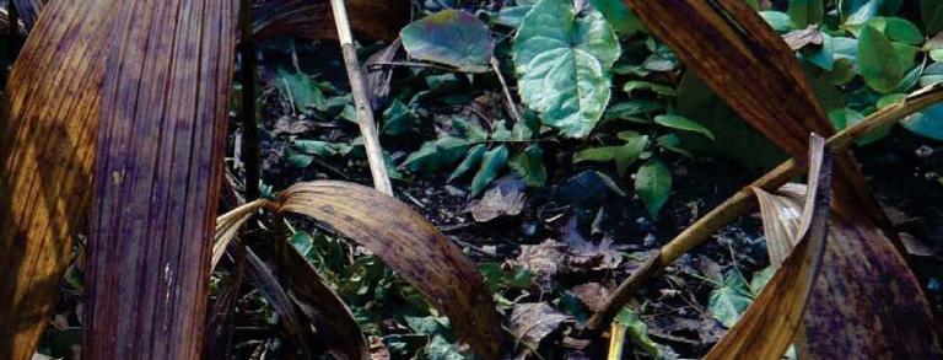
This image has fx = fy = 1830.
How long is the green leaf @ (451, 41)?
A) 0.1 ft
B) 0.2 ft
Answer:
B
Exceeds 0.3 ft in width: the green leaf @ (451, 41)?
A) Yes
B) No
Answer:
B
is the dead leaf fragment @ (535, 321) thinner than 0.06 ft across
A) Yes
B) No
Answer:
B
